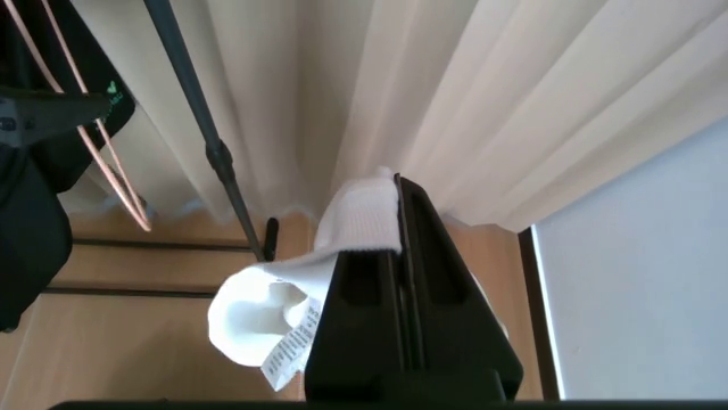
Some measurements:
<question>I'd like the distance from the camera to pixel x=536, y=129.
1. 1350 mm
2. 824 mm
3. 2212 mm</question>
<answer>2</answer>
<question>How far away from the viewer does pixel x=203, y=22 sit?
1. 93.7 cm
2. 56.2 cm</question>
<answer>2</answer>
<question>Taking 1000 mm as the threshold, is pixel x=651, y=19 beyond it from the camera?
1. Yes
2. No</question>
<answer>2</answer>
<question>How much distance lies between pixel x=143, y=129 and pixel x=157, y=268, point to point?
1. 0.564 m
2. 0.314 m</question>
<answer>1</answer>
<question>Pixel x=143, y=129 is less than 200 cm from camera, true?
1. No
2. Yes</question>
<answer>2</answer>
